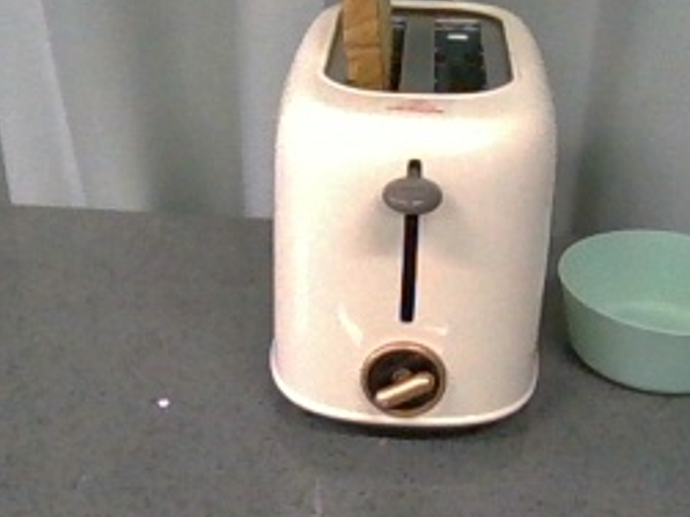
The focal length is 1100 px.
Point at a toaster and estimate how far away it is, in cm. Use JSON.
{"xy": [416, 185], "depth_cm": 45.0}
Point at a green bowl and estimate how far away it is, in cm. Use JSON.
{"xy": [655, 342], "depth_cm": 56.2}
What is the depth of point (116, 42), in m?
0.718
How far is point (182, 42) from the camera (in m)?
0.733
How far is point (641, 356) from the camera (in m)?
0.570
